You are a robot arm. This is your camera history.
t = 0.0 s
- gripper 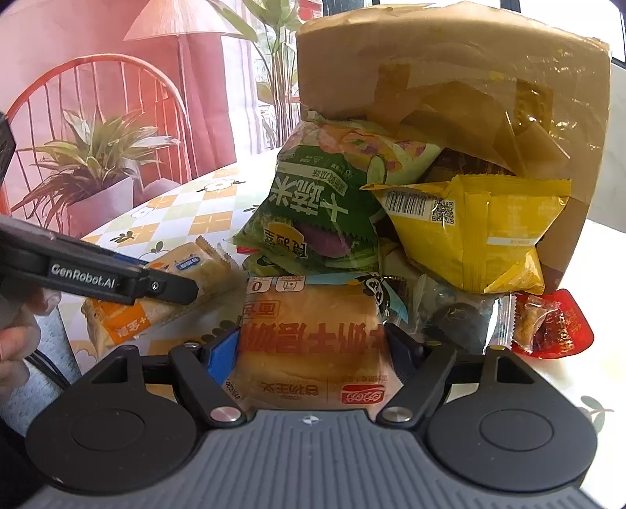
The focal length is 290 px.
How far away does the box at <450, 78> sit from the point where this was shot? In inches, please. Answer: 6.6
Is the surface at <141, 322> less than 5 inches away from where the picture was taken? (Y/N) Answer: N
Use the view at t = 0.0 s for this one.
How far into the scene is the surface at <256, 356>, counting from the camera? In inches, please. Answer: 4.8
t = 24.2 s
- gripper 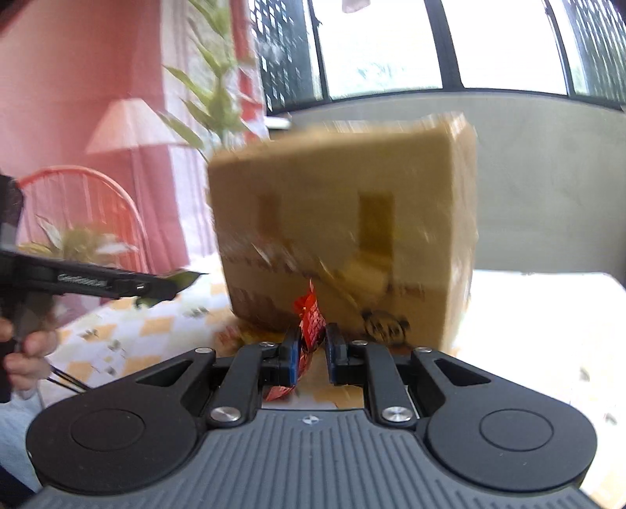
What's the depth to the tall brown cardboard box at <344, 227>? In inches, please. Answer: 9.5
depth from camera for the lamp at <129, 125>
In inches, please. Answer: 20.5
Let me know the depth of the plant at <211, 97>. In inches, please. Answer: 27.8
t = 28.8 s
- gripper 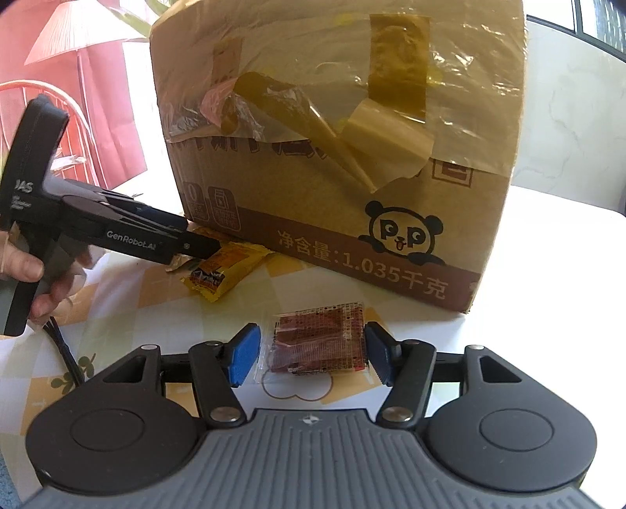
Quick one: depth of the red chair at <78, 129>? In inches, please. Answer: 15.0
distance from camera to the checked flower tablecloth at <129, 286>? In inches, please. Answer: 8.9
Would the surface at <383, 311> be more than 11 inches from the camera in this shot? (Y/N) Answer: N
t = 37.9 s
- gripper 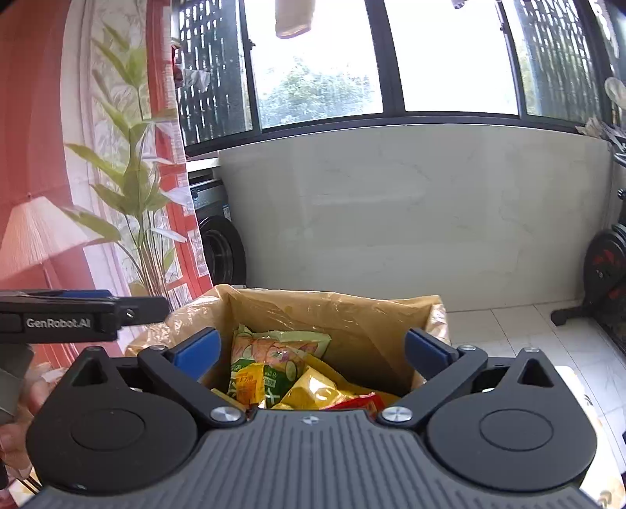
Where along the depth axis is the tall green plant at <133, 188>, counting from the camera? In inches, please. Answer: 23.9
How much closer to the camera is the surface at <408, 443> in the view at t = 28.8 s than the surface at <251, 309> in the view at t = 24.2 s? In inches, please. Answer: 13.0
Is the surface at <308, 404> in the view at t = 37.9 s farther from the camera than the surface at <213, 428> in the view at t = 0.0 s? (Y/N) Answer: Y
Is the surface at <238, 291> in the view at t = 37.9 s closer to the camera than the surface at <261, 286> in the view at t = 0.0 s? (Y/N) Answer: N
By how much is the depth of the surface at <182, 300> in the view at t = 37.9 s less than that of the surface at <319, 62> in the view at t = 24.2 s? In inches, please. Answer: 27.2
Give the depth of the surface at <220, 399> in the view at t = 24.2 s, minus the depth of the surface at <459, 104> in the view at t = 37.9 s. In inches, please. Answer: -45.4
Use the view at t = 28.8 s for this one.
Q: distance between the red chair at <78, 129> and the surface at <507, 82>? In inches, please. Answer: 24.8
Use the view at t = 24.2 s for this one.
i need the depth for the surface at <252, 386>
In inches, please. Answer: 2.7
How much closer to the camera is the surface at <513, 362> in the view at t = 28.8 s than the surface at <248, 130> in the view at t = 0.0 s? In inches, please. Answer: 20.0
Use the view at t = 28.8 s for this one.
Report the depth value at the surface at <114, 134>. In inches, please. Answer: 18.3
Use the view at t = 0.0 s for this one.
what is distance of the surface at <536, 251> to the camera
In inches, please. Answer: 7.0
